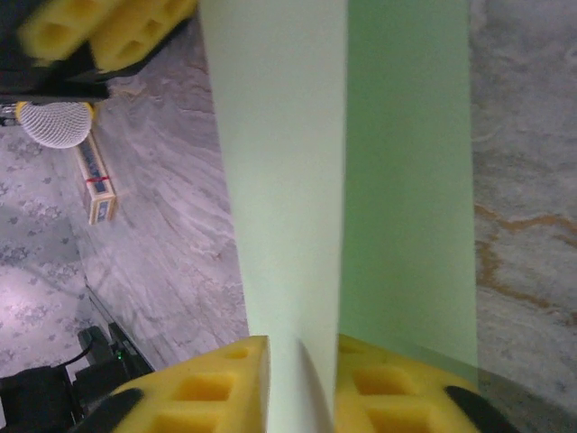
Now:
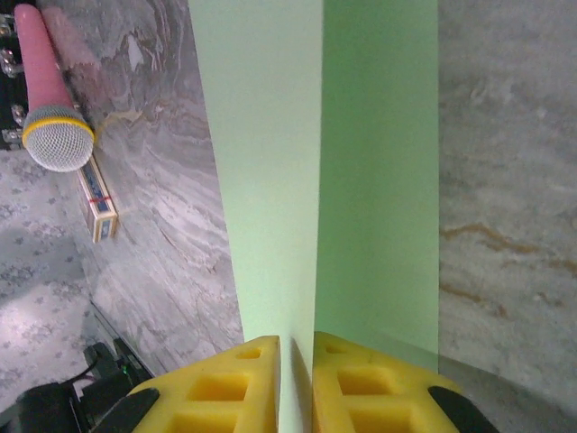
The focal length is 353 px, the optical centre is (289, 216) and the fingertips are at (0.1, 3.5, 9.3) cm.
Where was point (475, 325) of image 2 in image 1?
[538, 334]
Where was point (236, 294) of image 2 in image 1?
[242, 285]
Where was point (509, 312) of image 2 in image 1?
out of view
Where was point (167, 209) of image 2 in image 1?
[169, 191]
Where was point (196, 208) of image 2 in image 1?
[202, 191]
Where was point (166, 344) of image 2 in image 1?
[163, 331]
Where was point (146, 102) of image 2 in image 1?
[151, 73]
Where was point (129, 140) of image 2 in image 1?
[130, 116]
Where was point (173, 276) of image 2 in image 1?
[173, 262]
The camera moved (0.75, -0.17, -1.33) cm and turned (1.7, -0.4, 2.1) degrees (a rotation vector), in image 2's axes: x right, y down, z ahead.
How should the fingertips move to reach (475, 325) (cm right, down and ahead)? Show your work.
In image 1: (538, 334)
Lens distortion: small
With the camera's turn undone = (538, 334) rotated by (-1.7, 0.4, -2.1) degrees = (549, 337)
Parallax in x = 549 - 475 = 74 px
Pixels from centre = 549 - 289 = 260 px
Depth = (focal length * move right - pixels from centre * move ahead) / parallax = (353 * 0.75 - 260 * (-1.33)) / 74 = (264.75 - (-345.8)) / 74 = 610.55 / 74 = 8.3 cm
Right of the camera = (x - centre x) * depth / focal length = (475 - 289) * 8.3 / 353 = 4.4 cm
Down from the camera = (y - centre y) * depth / focal length = (325 - 216) * 8.3 / 353 = 2.6 cm
From the fingertips = (right, down, depth) - fingertips = (4.4, 2.6, 8.3) - (0.1, 3.5, 9.3) = (4.3, -0.9, -1.0) cm
Between the fingers? maybe
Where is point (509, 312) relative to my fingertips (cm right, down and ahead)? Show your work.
In image 1: out of view, so can't triangulate
Depth: about 7.5 cm
Right of the camera = (x - centre x) * depth / focal length = (509 - 289) * 7.5 / 353 = 4.7 cm
Down from the camera = (y - centre y) * depth / focal length = (312 - 216) * 7.5 / 353 = 2.0 cm
From the fingertips = (right, down, depth) - fingertips = (4.7, 2.0, 7.5) - (0.1, 3.5, 9.3) = (4.6, -1.5, -1.8) cm
Between the fingers? no
